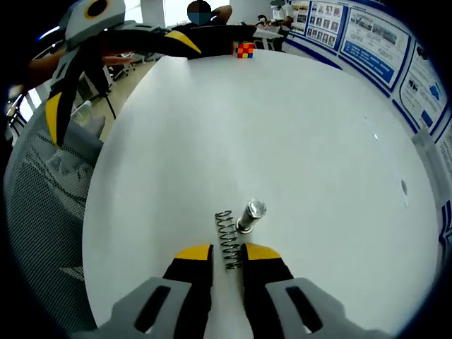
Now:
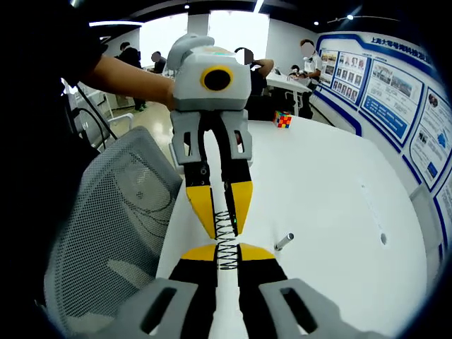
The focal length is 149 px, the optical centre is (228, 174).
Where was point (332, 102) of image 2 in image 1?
[307, 48]
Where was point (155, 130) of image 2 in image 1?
[122, 109]
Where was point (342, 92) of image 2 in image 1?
[317, 38]
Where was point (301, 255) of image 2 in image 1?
[297, 237]
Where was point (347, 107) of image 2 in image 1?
[325, 52]
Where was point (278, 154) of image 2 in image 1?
[238, 81]
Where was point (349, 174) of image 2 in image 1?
[345, 103]
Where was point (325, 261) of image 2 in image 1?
[342, 239]
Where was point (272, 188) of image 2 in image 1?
[228, 121]
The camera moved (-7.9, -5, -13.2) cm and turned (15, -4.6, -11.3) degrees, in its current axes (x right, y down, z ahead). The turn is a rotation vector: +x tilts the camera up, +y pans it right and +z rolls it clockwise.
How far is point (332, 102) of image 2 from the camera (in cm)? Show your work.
In image 1: (307, 48)
Lens distortion: too large to triangulate
Depth by eye ≈ 252.8 cm
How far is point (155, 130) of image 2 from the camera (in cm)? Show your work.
In image 1: (122, 109)
Lens distortion: too large to triangulate
Depth by eye ≈ 199.0 cm
